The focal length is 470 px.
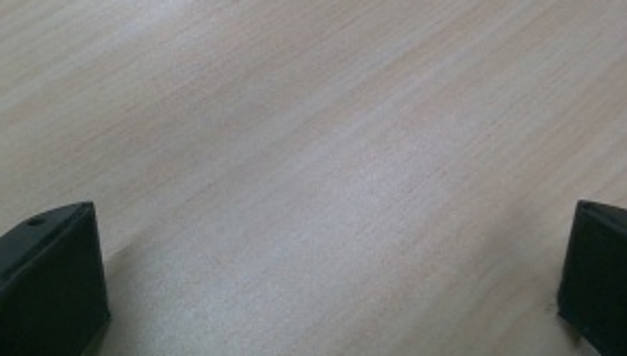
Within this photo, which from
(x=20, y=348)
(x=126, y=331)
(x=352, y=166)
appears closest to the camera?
(x=20, y=348)

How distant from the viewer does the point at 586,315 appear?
83mm

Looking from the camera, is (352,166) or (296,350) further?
(352,166)

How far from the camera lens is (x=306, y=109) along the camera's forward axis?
0.121 meters

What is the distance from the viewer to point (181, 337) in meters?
0.093

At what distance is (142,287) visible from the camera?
0.097 m

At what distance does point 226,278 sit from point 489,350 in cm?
5.5

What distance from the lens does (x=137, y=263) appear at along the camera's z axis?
100 millimetres

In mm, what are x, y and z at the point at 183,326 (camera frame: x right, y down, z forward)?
(-27, 30, 94)

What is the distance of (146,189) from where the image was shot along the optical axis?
0.108 metres

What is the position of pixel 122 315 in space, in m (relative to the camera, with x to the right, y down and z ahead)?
(-0.040, 0.029, 0.095)

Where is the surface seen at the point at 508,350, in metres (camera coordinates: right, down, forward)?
(0.039, 0.035, 0.096)

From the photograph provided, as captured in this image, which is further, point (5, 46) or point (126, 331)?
point (5, 46)

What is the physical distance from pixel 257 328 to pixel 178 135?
0.168 feet

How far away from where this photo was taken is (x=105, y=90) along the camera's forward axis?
0.121 meters

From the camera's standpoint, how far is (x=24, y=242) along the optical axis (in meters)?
0.067

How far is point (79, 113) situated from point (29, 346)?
0.071 metres

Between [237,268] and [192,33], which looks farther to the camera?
[192,33]

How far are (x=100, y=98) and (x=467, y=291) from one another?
0.100 metres

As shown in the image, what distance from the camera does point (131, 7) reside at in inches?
5.31

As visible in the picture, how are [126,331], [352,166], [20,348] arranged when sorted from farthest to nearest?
1. [352,166]
2. [126,331]
3. [20,348]

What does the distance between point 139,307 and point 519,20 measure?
0.127 meters

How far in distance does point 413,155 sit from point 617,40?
73mm
